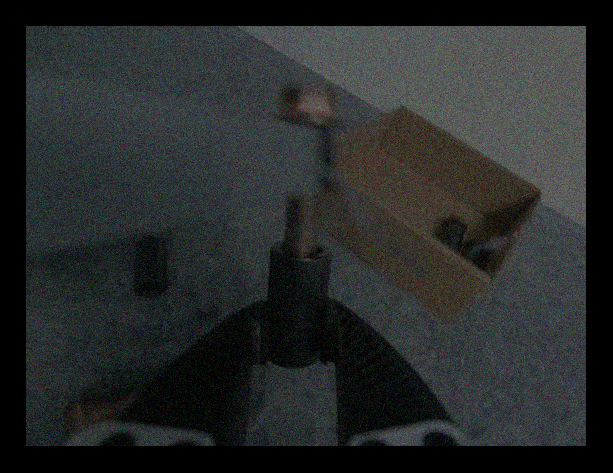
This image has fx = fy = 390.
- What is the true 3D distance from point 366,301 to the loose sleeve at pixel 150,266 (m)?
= 0.139
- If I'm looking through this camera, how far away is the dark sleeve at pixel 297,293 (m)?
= 0.107
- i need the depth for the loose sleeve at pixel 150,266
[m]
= 0.228
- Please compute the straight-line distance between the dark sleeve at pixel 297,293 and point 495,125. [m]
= 0.394
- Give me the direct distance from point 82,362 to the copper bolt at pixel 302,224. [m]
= 0.158
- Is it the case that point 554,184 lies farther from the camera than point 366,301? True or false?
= true
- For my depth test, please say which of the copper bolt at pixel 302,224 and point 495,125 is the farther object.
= point 495,125
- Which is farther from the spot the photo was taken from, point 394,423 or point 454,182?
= point 454,182
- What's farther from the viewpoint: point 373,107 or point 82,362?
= point 373,107
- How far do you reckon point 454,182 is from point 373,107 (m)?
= 0.160
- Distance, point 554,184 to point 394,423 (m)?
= 0.423
